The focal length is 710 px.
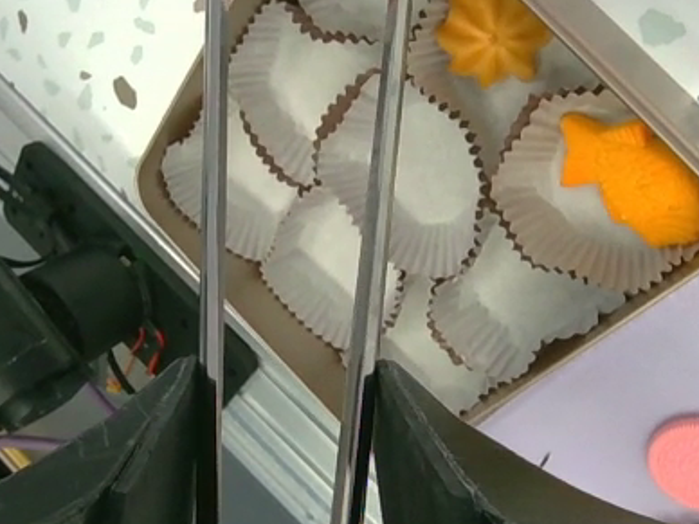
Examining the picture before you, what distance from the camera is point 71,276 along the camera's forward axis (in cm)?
37.5

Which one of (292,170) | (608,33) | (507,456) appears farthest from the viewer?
(292,170)

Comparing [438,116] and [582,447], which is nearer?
[438,116]

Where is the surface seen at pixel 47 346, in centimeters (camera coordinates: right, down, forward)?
(-14.3, 4.0, 32.4)

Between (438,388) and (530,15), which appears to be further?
(438,388)

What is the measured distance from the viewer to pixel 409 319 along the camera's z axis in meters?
0.33

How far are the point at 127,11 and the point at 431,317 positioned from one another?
0.22 metres

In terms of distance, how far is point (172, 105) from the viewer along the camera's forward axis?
30.0cm

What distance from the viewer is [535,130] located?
27.4 cm

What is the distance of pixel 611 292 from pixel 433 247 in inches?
3.00

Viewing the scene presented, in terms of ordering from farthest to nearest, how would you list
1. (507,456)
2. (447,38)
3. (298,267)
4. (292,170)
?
(298,267), (292,170), (447,38), (507,456)

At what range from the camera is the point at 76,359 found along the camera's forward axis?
1.137 feet

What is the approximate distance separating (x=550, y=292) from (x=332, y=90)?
0.13m

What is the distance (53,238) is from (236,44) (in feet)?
0.65

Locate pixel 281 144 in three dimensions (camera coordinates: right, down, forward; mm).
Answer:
(-32, -54, 328)

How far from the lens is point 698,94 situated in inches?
10.34

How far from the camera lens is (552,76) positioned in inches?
10.82

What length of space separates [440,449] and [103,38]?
13.76 inches

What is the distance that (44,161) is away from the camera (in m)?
0.42

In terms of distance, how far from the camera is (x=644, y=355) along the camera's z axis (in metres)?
0.30

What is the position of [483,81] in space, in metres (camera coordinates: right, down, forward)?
(0.051, -0.068, 0.277)

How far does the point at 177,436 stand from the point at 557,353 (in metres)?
0.20
